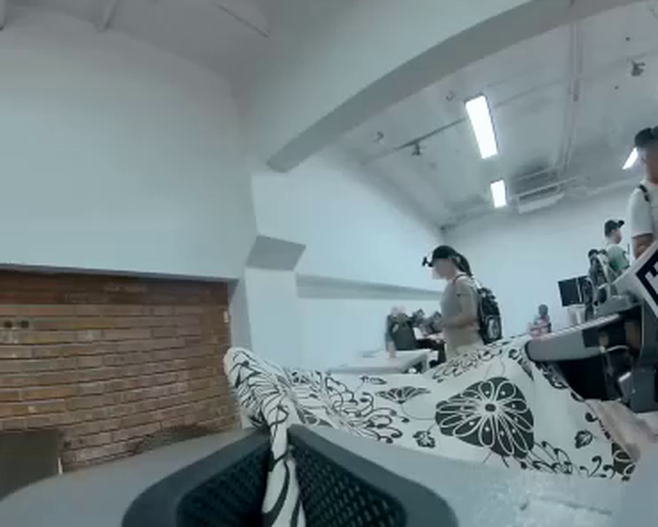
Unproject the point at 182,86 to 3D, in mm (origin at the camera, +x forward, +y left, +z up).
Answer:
(1544, 965, 1272)

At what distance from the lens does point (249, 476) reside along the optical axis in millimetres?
76

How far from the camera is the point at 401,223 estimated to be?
13.411ft

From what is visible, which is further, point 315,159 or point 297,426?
point 315,159

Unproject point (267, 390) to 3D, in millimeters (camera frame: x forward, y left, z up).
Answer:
(114, 27, -59)

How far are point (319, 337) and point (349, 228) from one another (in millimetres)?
1148

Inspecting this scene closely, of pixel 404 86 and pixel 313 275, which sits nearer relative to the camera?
pixel 404 86

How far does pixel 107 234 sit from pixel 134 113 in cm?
78.8

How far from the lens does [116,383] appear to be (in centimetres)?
93.0

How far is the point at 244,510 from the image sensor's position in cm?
7.0

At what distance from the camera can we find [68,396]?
74.1 centimetres

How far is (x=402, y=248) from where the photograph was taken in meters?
3.841

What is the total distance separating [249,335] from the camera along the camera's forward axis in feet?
4.658

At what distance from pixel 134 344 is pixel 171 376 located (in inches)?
10.21

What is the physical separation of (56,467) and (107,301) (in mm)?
777

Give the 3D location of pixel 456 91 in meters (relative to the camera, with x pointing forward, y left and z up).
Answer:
(2.644, -1.415, 1.855)

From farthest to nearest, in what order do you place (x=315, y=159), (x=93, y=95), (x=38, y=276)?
(x=315, y=159) → (x=93, y=95) → (x=38, y=276)

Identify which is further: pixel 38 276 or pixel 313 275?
pixel 313 275

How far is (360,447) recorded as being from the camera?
0.086 meters

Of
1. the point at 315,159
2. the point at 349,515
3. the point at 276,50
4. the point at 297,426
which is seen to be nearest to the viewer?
the point at 349,515

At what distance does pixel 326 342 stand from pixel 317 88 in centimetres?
188.2

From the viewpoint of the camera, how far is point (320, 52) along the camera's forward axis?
147.0 cm

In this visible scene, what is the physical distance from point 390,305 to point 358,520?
351.8 centimetres
